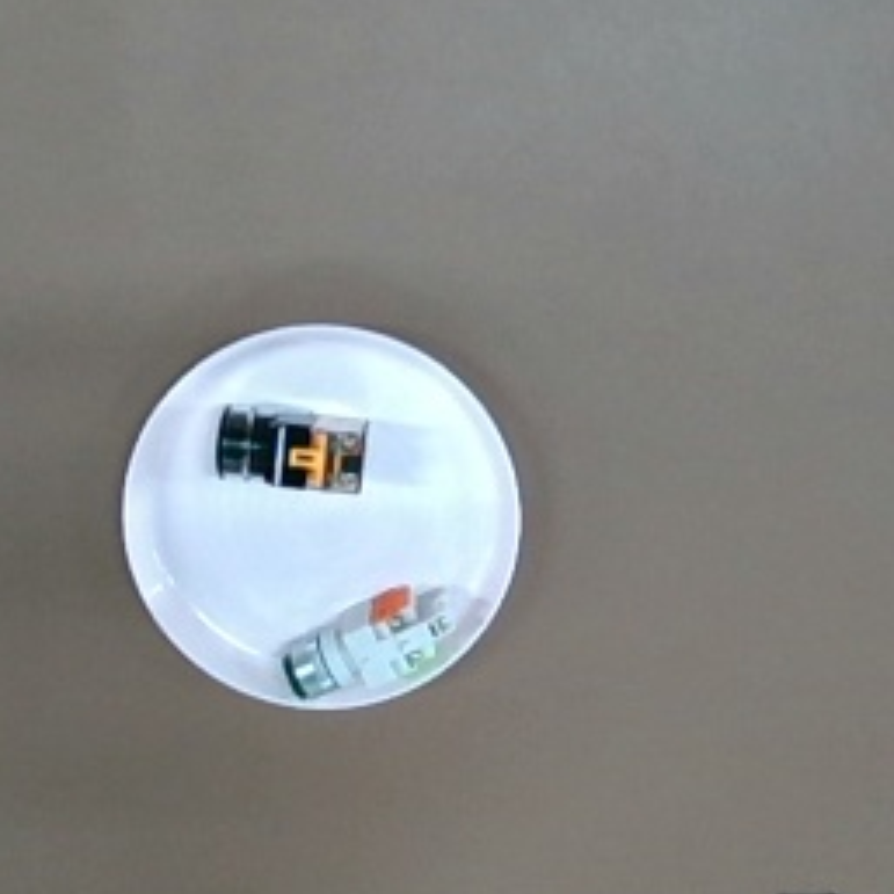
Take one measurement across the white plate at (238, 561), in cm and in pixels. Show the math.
Actual size ≈ 18.5 cm
Edge pixels: (123, 518), (520, 518)
Size in the image = 520 - 123 = 397 px
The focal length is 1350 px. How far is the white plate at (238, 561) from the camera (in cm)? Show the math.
Distance = focal length * actual size / size in the image = 1350 * 18.5 / 397 = 62.9 cm
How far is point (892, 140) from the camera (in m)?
0.614
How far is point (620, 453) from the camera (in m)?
0.641
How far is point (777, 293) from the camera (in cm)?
62.7
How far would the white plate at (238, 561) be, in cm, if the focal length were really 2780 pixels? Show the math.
Distance = focal length * actual size / size in the image = 2780 * 18.5 / 397 = 129.5 cm
